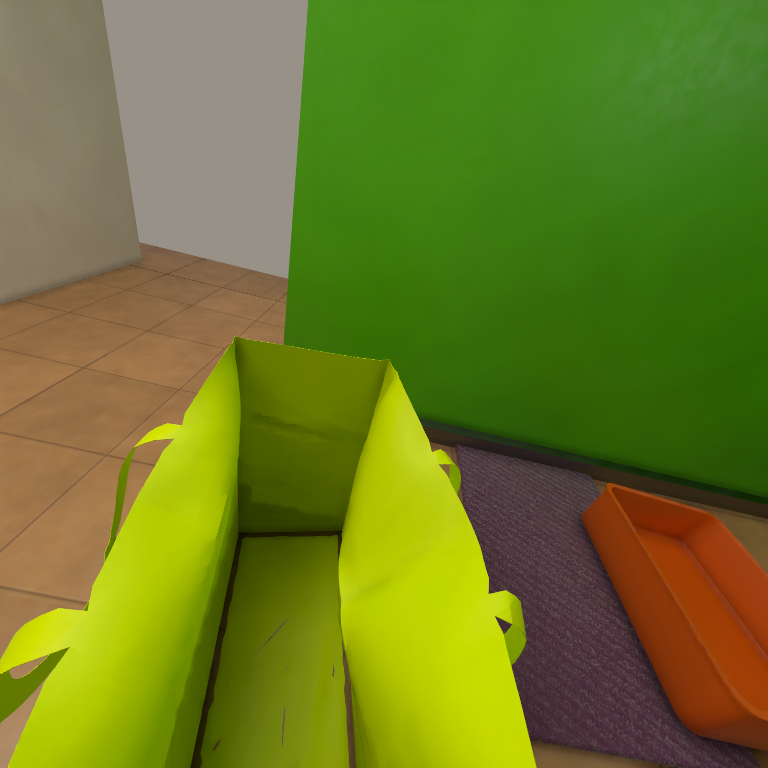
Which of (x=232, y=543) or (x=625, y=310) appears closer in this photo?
(x=232, y=543)

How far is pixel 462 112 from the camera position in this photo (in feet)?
2.334

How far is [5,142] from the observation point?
3.756 ft

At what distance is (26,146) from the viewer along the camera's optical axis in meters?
1.208

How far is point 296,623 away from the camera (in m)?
0.618

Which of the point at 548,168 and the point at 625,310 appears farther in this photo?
the point at 625,310

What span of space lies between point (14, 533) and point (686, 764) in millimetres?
1257

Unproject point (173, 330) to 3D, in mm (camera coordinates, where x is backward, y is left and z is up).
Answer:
(-1359, 845, 215)

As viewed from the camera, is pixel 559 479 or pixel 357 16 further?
pixel 559 479

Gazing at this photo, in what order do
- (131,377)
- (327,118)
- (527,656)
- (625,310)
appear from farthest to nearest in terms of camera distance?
(131,377) → (625,310) → (327,118) → (527,656)

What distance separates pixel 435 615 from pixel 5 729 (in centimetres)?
61.6

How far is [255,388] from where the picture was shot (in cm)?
53.6

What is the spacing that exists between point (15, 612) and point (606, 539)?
1.199m

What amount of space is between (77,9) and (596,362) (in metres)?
2.235

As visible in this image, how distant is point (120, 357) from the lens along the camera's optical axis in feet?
3.752

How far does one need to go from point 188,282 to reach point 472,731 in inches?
80.69

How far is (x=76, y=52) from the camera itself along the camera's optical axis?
1.300 meters

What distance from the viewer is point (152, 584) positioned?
251 mm

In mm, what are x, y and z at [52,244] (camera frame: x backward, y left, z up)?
(-1379, 1350, 568)

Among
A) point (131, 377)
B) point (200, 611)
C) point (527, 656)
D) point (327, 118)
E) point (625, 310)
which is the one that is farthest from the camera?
point (131, 377)

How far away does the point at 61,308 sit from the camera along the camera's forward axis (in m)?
1.311

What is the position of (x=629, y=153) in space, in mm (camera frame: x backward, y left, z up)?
(-725, -526, 494)

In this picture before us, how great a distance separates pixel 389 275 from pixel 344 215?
181 mm
